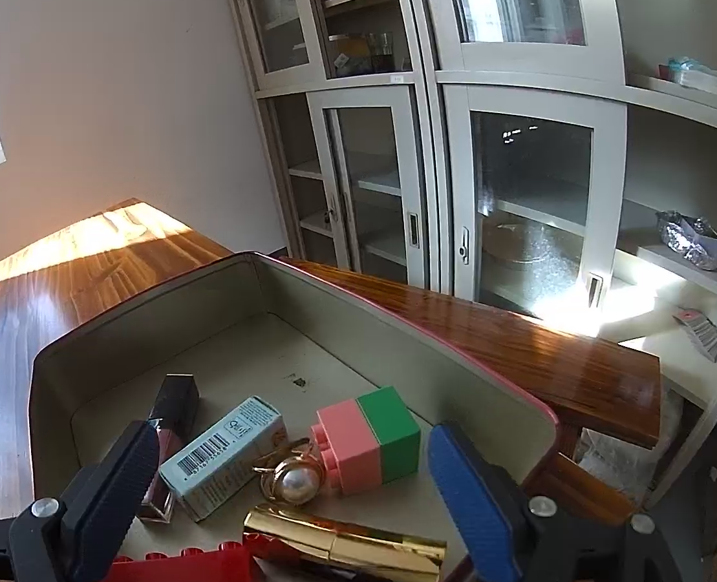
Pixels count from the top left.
> Need depth of the surface at (172, 62) from the camera.
Options: 3.517 m | 0.665 m | 1.159 m | 2.019 m
1.159 m
> Need depth of the surface at (250, 172) from the camera.
Options: 2.965 m | 1.508 m
1.508 m
> Work out how far the surface at (218, 369) is from the camera's viewpoint.
Options: 0.521 m | 0.179 m | 0.365 m | 0.256 m
0.256 m
> Estimate the distance from the camera to the surface at (542, 55).
Options: 2.110 m | 0.610 m | 1.395 m | 0.922 m
0.610 m
